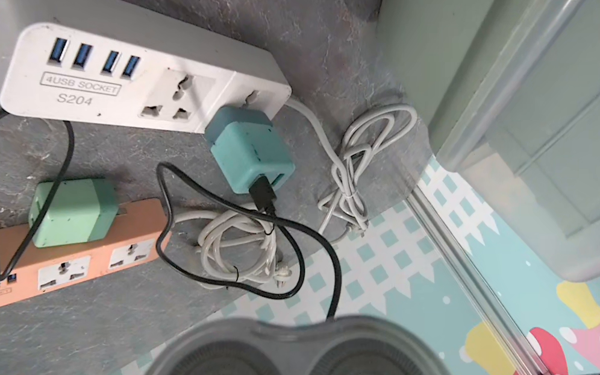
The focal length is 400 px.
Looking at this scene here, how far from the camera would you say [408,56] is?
0.274m

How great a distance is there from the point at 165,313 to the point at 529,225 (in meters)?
0.515

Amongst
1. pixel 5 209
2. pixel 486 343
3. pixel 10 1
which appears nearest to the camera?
pixel 10 1

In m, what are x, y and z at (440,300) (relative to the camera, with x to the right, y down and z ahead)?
(0.285, 0.216, 0.831)

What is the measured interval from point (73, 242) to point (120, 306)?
239mm

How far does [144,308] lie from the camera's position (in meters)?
0.539

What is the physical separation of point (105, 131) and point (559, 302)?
27.24 inches

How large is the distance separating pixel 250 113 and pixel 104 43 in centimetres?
10.2

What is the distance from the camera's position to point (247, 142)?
0.235 metres

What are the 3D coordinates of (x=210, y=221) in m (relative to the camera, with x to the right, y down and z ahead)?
(-0.097, 0.034, 0.436)

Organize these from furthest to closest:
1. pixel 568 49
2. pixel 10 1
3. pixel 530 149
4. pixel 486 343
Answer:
pixel 486 343
pixel 530 149
pixel 568 49
pixel 10 1

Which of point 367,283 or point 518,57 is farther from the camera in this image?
point 367,283

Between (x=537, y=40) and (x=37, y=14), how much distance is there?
0.662ft

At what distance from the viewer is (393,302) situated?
0.829 meters

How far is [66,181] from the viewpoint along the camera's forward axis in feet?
0.876

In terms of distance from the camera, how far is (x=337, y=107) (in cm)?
38.7

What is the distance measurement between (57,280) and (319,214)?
0.384m

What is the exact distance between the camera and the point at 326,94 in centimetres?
35.9

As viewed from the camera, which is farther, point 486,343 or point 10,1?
point 486,343

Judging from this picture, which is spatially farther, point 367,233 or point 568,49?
point 367,233

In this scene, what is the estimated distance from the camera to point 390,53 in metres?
0.295

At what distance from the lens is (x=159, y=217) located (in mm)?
337

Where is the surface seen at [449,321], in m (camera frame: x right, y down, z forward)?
(0.298, 0.250, 0.815)
